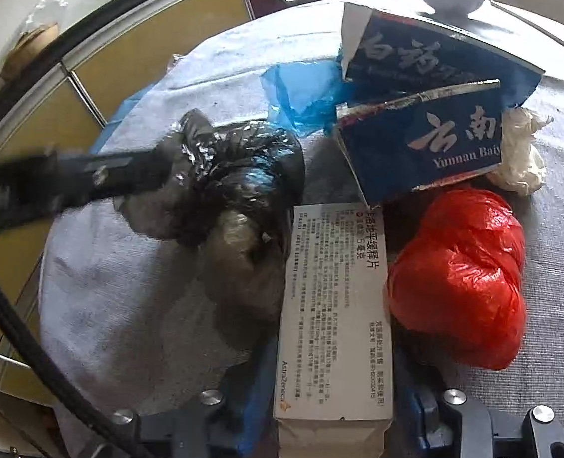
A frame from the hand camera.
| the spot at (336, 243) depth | 13cm |
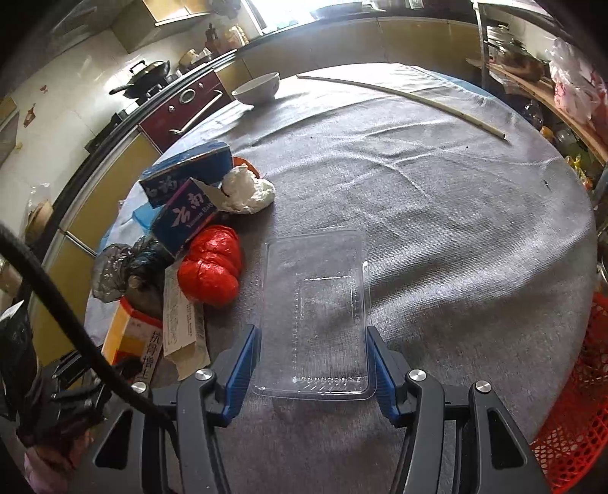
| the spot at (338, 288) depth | 16cm |
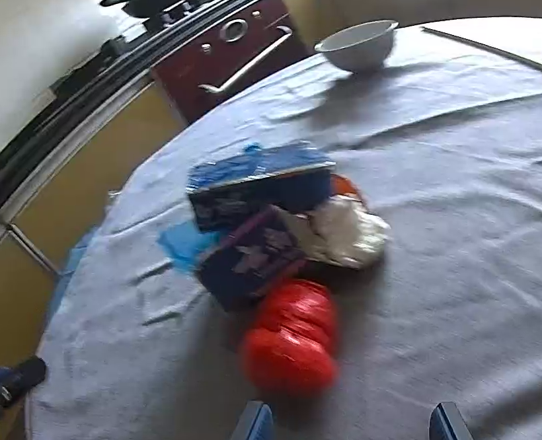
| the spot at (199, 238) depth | 30cm |
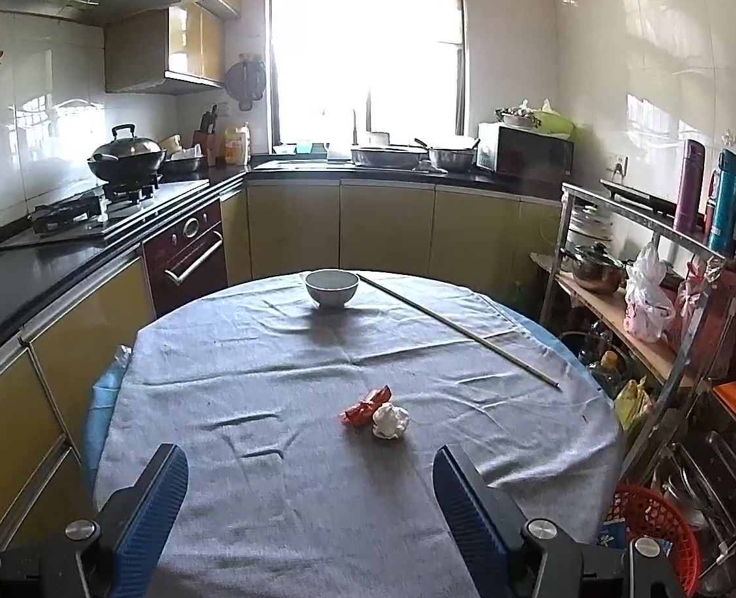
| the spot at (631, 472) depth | 78cm |
